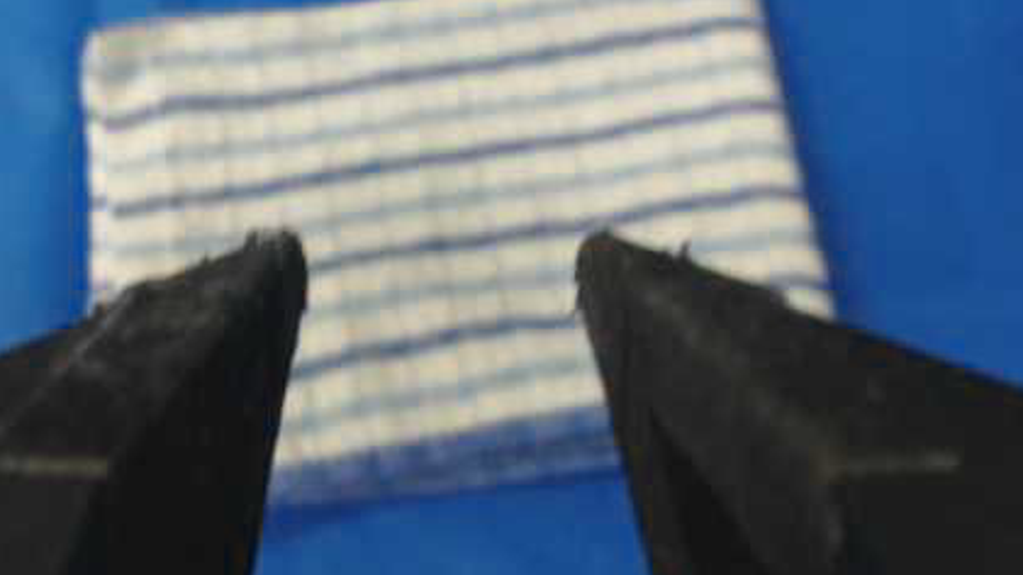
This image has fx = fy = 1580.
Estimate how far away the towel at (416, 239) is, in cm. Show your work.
Physical size ≈ 18.5 cm
Endpoints: (90, 277), (801, 196)
Size in the image = sqrt((801 - 90)^2 + (277 - 196)^2) = 716 px
Depth = focal length * physical size / size in the image = 1580 * 18.5 / 716 = 40.8 cm
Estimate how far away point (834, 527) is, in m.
0.102
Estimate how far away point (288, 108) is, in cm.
43.0
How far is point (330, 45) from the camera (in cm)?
43.7
